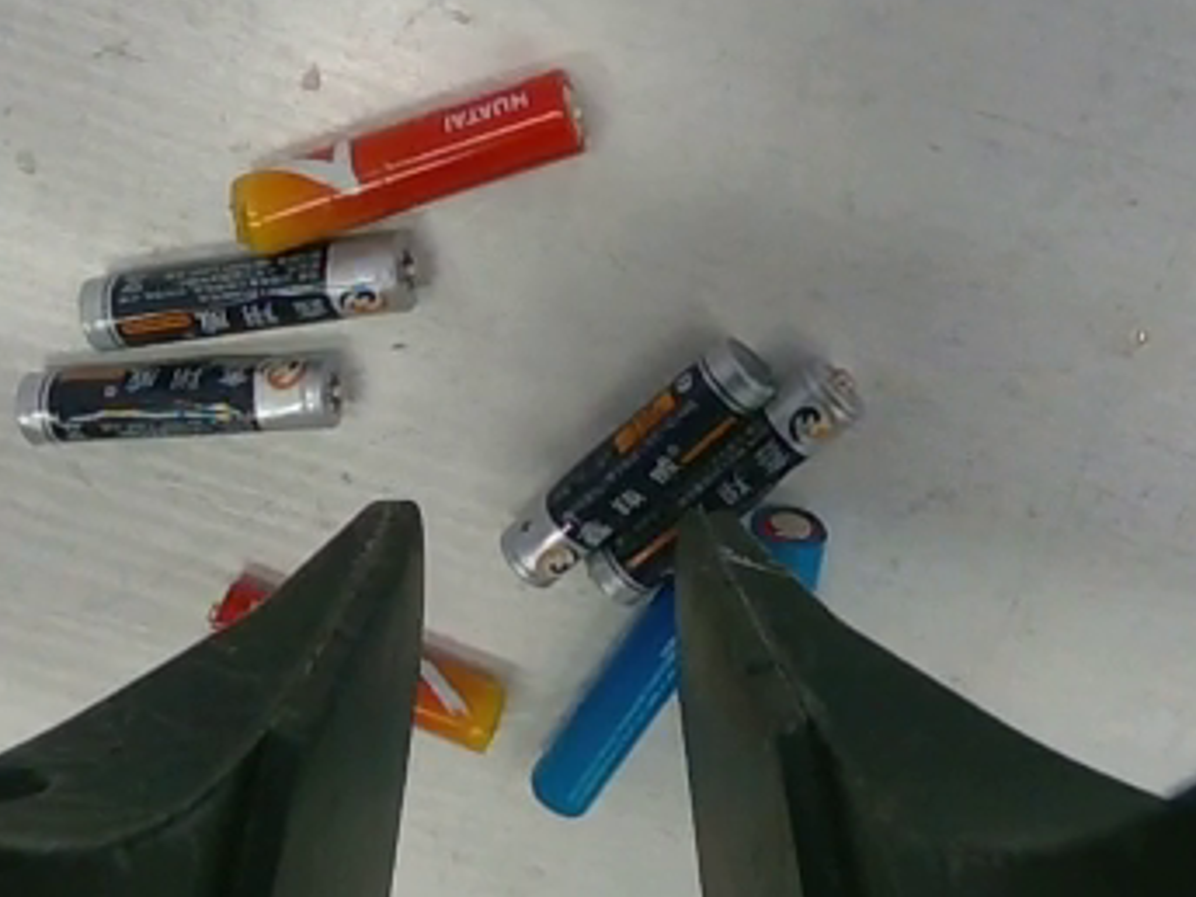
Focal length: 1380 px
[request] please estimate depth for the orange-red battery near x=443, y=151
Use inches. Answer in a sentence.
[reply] The depth of the orange-red battery near x=443, y=151 is 6 inches.
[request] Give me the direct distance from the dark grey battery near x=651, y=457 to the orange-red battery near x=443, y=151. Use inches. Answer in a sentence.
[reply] The real-world distance between the dark grey battery near x=651, y=457 and the orange-red battery near x=443, y=151 is approximately 2 inches.
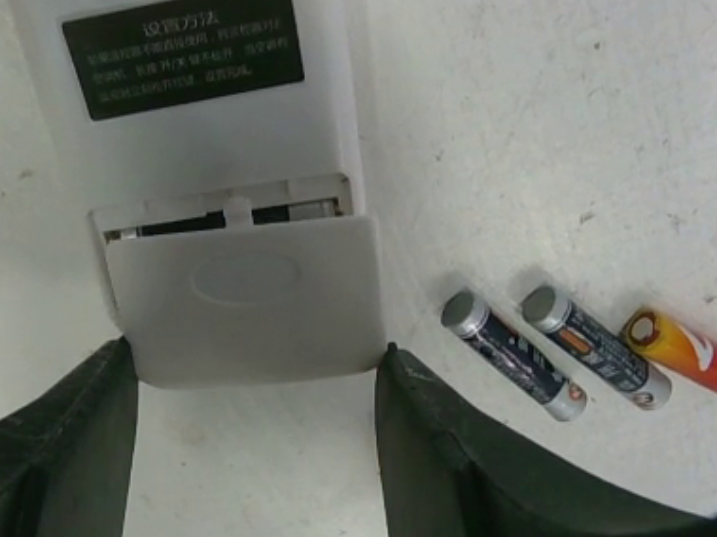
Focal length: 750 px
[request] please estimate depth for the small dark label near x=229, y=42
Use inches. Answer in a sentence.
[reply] The depth of the small dark label near x=229, y=42 is 5 inches.
